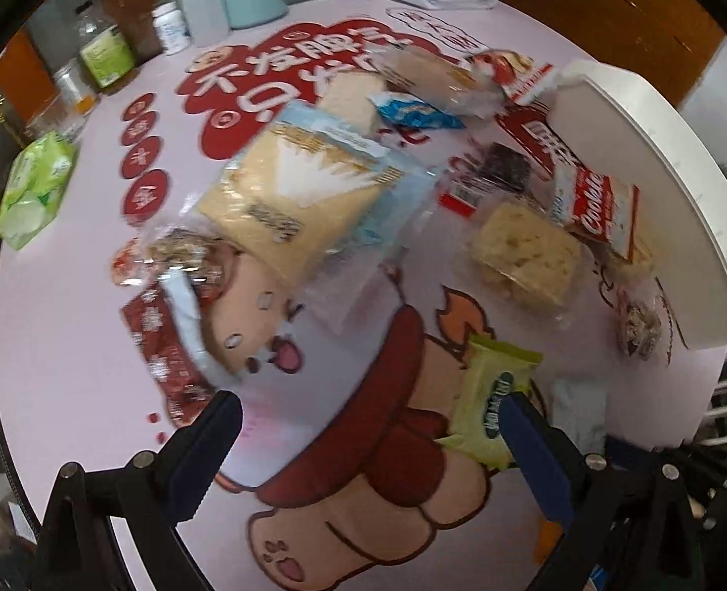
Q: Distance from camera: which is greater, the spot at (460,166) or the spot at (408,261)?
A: the spot at (460,166)
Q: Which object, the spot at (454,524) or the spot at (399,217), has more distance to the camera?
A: the spot at (399,217)
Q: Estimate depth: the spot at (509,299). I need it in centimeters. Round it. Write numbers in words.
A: nineteen centimetres
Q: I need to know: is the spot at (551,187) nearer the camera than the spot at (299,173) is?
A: no
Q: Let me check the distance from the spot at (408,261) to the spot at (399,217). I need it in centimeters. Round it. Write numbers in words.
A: three centimetres
